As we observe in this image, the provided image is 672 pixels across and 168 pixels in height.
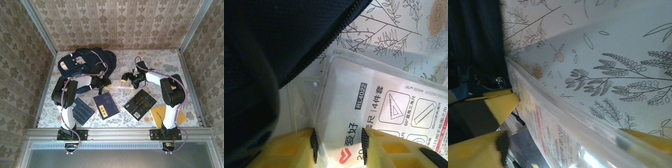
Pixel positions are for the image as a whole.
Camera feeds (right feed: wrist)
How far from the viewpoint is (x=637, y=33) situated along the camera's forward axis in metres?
0.076

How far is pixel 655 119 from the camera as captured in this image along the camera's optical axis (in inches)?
3.43

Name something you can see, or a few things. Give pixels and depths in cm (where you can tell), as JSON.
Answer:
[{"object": "bag", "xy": [472, 35], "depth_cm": 18.5}, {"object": "pack", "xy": [553, 130]}]

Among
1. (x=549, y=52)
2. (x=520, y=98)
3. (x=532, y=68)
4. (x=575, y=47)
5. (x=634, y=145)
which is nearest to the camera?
(x=634, y=145)

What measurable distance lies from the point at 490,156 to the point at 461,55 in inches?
7.35

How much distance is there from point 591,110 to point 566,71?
0.140 feet

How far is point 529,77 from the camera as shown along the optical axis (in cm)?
17.2

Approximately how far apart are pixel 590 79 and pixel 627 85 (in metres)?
0.030

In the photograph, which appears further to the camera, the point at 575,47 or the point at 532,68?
the point at 532,68

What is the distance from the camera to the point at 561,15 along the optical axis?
0.357 ft

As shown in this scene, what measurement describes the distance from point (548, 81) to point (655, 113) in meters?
0.105

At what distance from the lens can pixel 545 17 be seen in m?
0.121

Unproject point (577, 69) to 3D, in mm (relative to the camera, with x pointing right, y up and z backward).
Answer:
(14, 12, -119)

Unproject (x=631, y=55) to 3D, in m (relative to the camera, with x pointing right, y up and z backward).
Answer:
(0.043, 0.017, -0.083)

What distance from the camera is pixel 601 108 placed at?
116 millimetres

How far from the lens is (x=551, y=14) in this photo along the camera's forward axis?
11.5cm

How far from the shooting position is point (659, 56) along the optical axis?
73 mm

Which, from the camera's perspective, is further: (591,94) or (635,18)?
(591,94)
